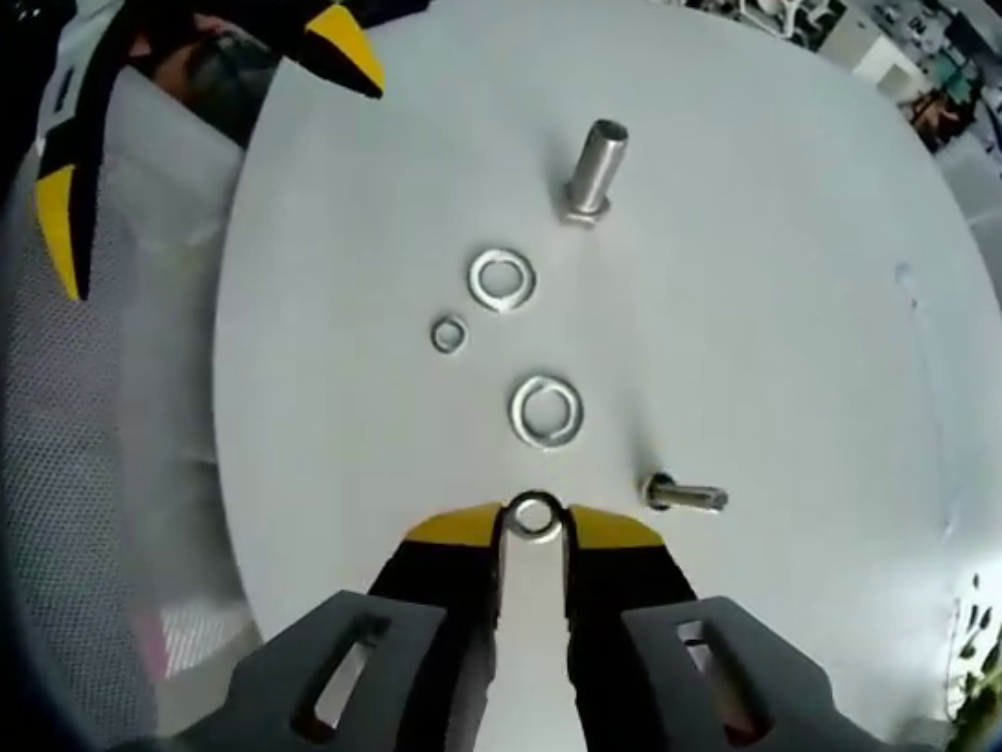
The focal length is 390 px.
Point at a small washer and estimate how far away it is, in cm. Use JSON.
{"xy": [496, 257], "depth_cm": 20.2}
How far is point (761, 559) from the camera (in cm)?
16.3
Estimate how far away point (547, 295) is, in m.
0.20
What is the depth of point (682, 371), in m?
0.19
